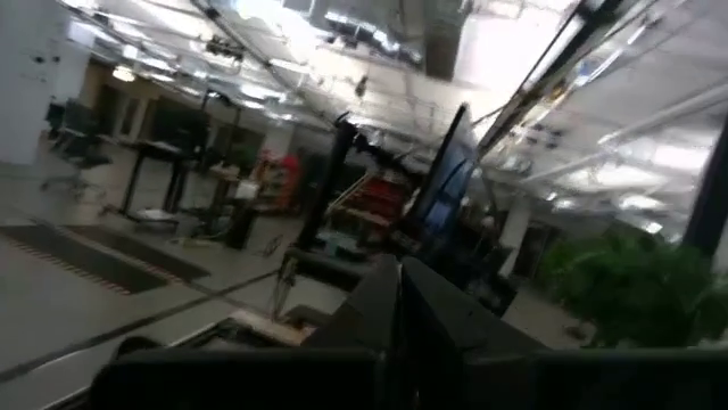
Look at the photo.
> How far into the scene is point 27,362, counting from the camera, in meters? Tell me briefly.
The depth is 1.65 m.
> If I'm looking through this camera, how far away is point 587,268, in meters? Tell me briefly.
Approximately 0.48 m.
> Determine whether point 130,128 is located at a distance greater than 7.6 m from the camera. True or false?
false
> Point 276,75 is it farther from camera than point 621,316? True or false?
true
